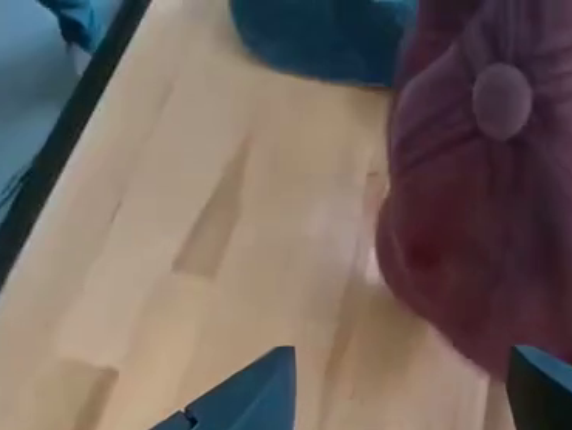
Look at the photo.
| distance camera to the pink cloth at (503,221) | 13.5cm |
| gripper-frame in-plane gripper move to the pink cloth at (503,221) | Right by 2.8cm; up by 2.3cm |
